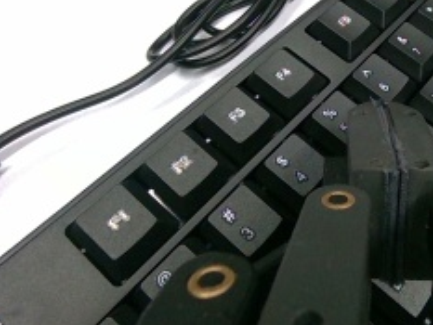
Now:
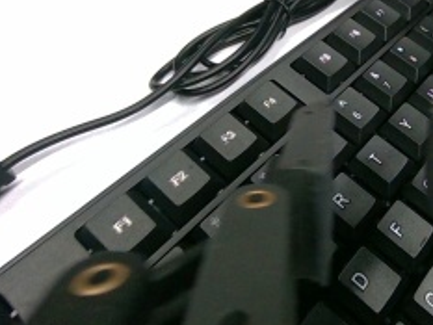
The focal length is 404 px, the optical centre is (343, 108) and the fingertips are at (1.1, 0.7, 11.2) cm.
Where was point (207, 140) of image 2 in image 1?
[212, 119]
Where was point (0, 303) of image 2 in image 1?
out of view
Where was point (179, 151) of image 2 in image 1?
[180, 132]
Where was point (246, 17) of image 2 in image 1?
out of view
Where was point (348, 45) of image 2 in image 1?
[370, 6]
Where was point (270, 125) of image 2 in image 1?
[284, 100]
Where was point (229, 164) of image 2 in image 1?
[239, 146]
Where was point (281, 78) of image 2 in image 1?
[295, 46]
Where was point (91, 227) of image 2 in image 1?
[83, 223]
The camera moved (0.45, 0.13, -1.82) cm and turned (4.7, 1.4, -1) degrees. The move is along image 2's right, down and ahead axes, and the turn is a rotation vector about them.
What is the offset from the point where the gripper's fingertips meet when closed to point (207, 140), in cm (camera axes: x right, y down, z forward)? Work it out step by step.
Same point in image 1: (212, 119)
Lens distortion: small
With the camera's turn undone = (212, 119) rotated by (-4.7, -1.4, 1) degrees = (200, 150)
Disparity in y = 150 - 140 = 10 px
Pixels from centre = 150 - 108 = 42 px
Depth = (focal length * move down - pixels from centre * move ahead) / disparity = (404 * 0.13 - 42 * (-1.82)) / 10 = (52.52 - (-76.44)) / 10 = 128.96 / 10 = 12.9 cm
Right of the camera = (x - centre x) * depth / focal length = (207 - 343) * 12.9 / 404 = -4.3 cm
Down from the camera = (y - centre y) * depth / focal length = (140 - 108) * 12.9 / 404 = 1.0 cm
Offset = (right, down, depth) - fingertips = (-4.3, 1.0, 12.9) - (1.1, 0.7, 11.2) = (-5.4, 0.3, 1.7) cm
Would the fingertips close on that exact spot? no
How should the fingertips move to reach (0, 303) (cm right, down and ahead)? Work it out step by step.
Same point in image 1: out of view, so can't triangulate
Depth by eye ≈ 9.6 cm
Right of the camera = (x - centre x) * depth / focal length = (0 - 343) * 9.6 / 404 = -8.2 cm
Down from the camera = (y - centre y) * depth / focal length = (303 - 108) * 9.6 / 404 = 4.6 cm
Offset = (right, down, depth) - fingertips = (-8.2, 4.6, 9.6) - (1.1, 0.7, 11.2) = (-9.3, 3.9, -1.6) cm
Would the fingertips close on that exact spot? no
